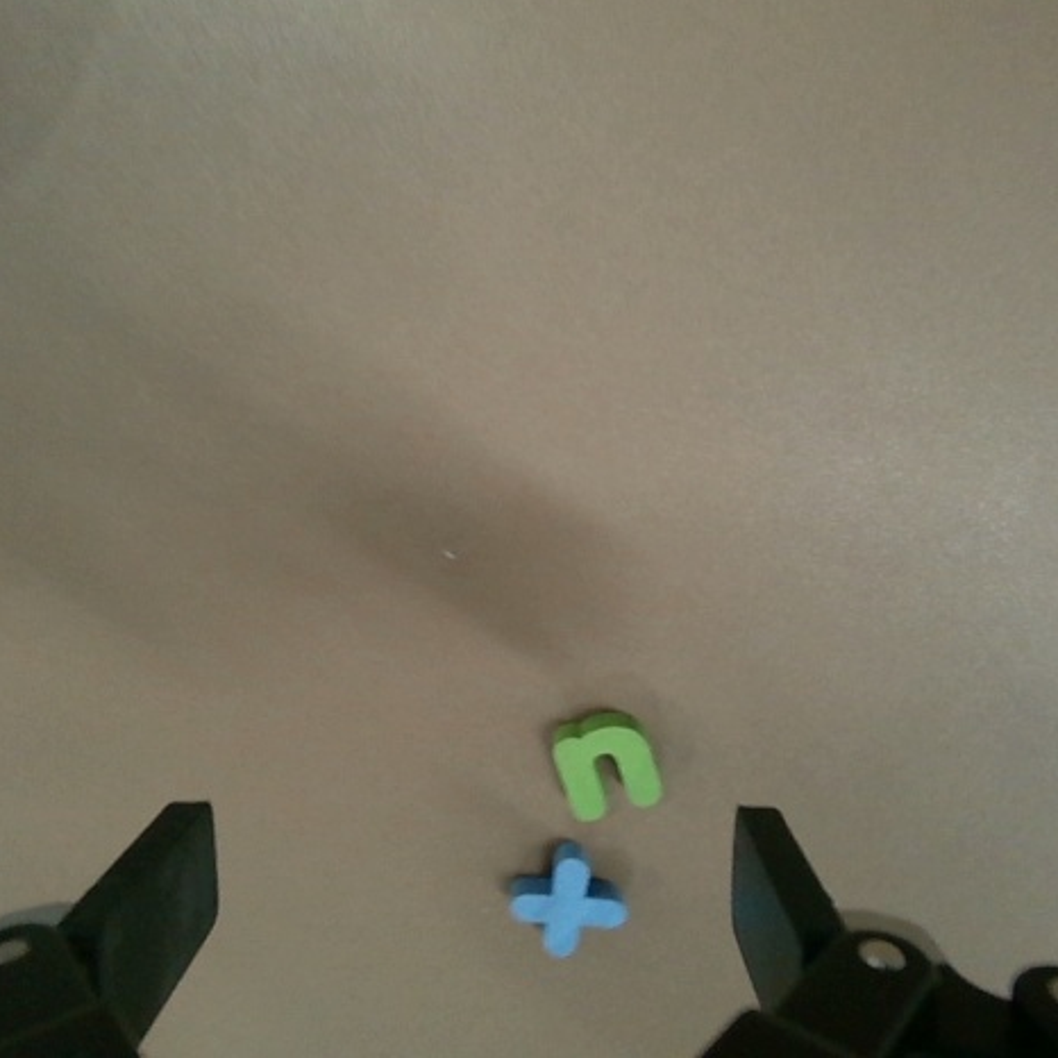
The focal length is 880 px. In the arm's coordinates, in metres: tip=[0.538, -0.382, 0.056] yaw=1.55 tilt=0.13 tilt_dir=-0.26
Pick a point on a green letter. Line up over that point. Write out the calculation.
Green letter: at (609, 734)
Where the gripper would land: (496, 716)
Gap right in the image ≈ 0.028 m
Gap up in the image ≈ -0.001 m
Image right, in the arm's axes = (cos(yaw), sin(yaw)) = (cos(1.55), sin(1.55)) = (0.021, 1.000)
Image up, in the arm's axes = (-sin(yaw), cos(yaw)) = (-1.000, 0.021)
Move = gap right × image right + gap up × image up = 0.028 × (0.021, 1.000) + (-0.001) × (-1.000, 0.021) = (0.002, 0.028) m
Goal = tip + move = (0.538, -0.382) + (0.002, 0.028) = (0.540, -0.354) m
Length of the move = √(0.002² + 0.028²) = 0.028 m
Lined up before moving (within 0.02 m)? 0.028 ≥ 0.02, so no
